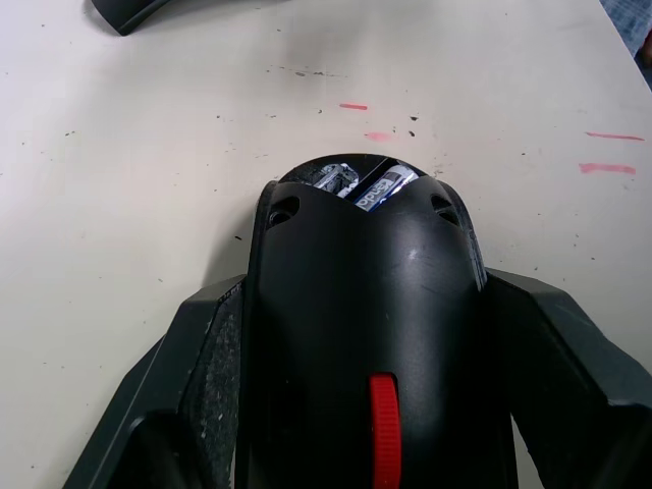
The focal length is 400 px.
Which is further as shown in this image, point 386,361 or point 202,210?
point 202,210

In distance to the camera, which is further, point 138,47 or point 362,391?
point 138,47

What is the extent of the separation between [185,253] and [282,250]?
0.043 meters

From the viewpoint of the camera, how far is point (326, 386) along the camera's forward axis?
0.075 metres

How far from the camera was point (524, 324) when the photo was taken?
2.91 inches

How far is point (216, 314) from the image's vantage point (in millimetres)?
71

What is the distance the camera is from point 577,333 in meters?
0.063

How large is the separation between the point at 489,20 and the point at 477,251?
16.9cm

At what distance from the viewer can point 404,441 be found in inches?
2.78

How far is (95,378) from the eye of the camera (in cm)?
10.0

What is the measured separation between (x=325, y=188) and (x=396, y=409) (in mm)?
59

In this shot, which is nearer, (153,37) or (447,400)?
(447,400)

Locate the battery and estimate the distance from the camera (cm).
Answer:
(383,187), 10.8 cm

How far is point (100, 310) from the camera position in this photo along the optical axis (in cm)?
11.1

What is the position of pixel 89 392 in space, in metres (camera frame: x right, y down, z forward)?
(-0.059, 0.037, 0.098)

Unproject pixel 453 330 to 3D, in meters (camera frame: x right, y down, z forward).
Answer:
(0.026, 0.018, 0.083)

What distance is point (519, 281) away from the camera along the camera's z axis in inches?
3.31

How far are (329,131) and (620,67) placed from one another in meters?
0.147
